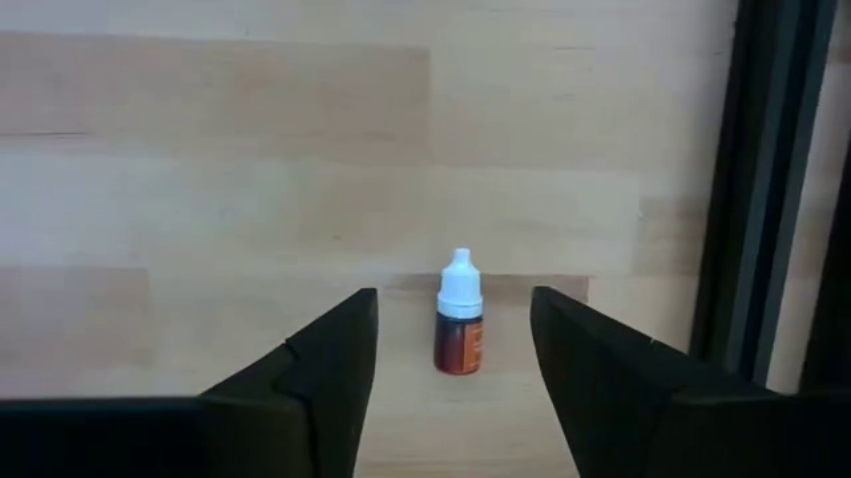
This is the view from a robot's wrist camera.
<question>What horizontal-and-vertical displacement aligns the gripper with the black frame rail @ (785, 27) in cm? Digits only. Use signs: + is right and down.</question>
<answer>[+11.5, -7.2]</answer>
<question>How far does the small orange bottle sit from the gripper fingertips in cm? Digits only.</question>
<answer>5.8</answer>
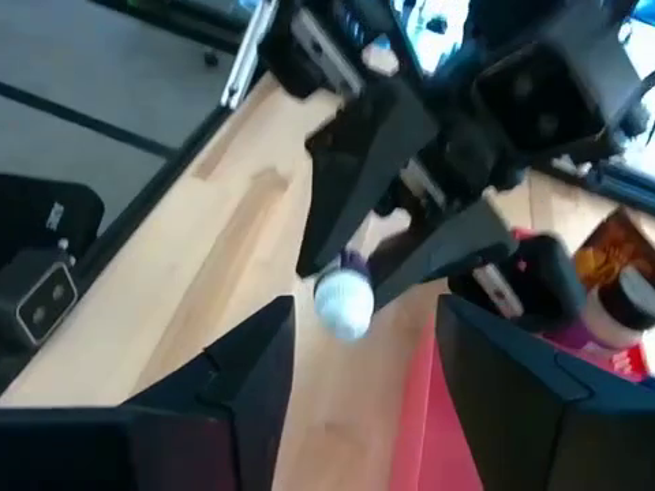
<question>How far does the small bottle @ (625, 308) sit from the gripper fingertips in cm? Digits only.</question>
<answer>28.3</answer>
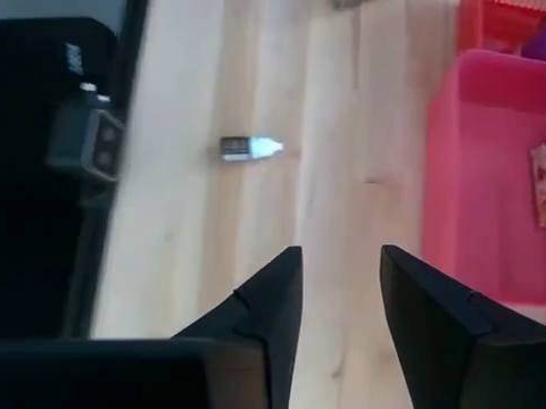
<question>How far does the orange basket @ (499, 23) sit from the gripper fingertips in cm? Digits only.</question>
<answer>36.3</answer>
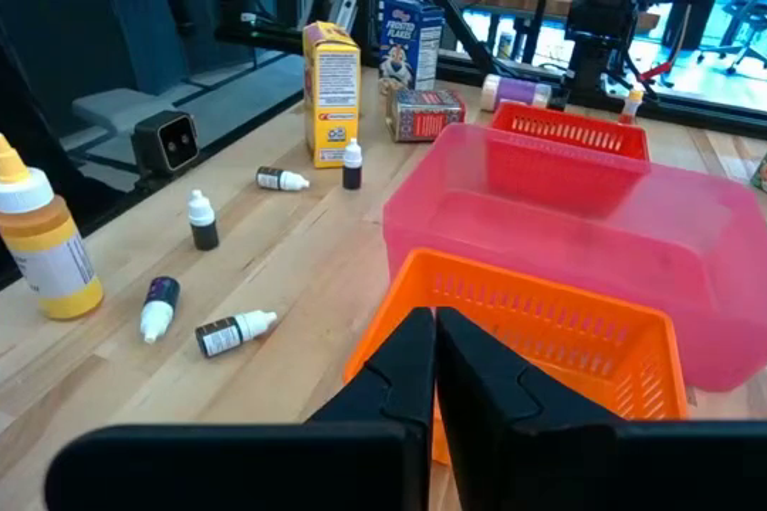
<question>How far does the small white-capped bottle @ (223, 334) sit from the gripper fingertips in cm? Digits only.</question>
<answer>20.5</answer>
